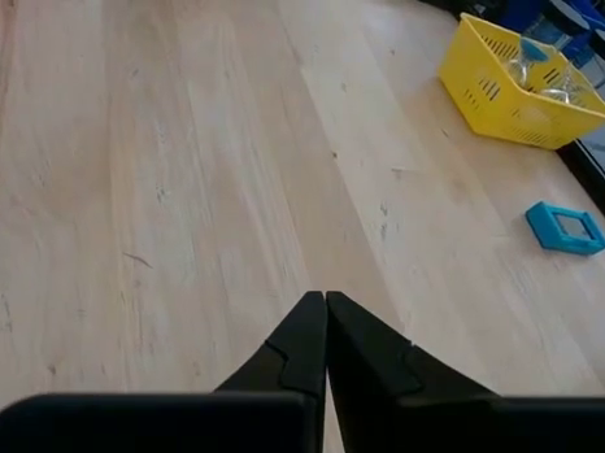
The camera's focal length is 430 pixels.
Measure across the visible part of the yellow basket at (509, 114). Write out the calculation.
Physical span ≈ 16.1 cm
Opposite edges: (443, 62), (603, 124)
Span in pixels = √((603 - 443)² + (124 - 62)²) = 172 px
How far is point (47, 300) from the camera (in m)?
0.16
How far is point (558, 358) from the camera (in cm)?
26.3
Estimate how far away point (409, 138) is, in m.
0.34
